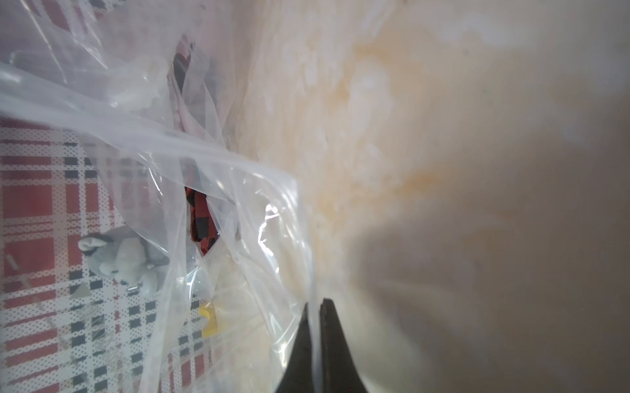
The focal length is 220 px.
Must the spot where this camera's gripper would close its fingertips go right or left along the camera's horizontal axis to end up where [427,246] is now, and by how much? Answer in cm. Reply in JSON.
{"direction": "right", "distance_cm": 3.8}

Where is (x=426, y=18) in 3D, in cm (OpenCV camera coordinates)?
(3.7, -5.5, 7.4)

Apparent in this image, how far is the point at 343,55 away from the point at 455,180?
0.079m

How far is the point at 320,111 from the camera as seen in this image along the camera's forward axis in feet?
0.417

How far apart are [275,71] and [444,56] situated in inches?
5.36

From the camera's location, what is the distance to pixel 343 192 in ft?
0.373

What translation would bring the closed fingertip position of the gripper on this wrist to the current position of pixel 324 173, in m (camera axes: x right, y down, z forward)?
(0.004, -0.062, 0.031)

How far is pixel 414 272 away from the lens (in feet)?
0.269

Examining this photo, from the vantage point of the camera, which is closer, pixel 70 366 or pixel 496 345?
pixel 496 345

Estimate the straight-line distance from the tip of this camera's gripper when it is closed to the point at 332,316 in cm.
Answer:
1.3

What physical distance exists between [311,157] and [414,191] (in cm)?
7.2

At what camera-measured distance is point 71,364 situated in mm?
501

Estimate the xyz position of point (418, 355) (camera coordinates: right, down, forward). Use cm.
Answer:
(3.8, 5.7, 8.2)

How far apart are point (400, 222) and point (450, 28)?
6.1cm

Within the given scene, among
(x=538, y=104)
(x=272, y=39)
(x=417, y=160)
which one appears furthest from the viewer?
(x=272, y=39)

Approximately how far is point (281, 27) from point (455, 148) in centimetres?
15.5

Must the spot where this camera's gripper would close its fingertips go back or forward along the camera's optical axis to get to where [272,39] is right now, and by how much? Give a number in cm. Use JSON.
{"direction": "forward", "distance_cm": 8.0}

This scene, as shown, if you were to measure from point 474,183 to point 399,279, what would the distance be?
0.142 feet

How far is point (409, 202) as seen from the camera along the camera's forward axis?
3.24 inches

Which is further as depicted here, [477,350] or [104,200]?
[104,200]

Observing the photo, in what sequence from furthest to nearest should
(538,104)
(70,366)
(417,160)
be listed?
(70,366) → (417,160) → (538,104)

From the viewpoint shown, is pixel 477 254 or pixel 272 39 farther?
pixel 272 39

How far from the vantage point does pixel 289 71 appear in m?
0.155

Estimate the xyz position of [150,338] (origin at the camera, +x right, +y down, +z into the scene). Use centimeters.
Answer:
(-43.8, 35.7, 58.1)

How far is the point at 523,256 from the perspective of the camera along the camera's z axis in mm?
56

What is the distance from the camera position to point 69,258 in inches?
20.43

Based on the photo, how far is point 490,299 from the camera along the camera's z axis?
0.063m
